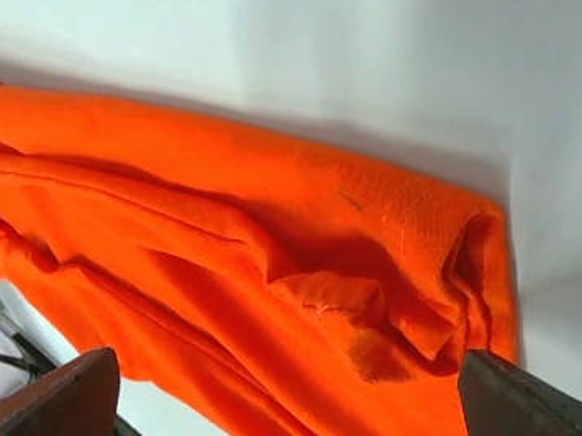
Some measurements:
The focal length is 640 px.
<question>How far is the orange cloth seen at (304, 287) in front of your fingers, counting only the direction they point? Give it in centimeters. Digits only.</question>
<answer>3.4</answer>
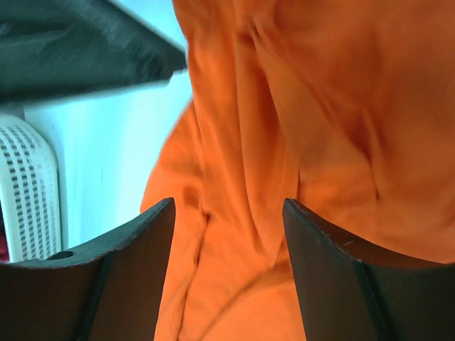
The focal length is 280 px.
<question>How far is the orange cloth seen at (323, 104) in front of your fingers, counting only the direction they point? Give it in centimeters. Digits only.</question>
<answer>5.6</answer>
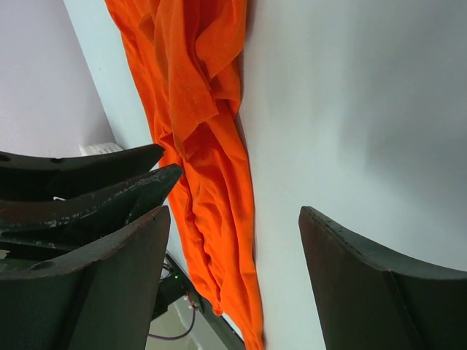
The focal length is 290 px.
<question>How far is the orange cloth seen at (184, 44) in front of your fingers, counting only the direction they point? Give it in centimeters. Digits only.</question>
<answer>10.5</answer>
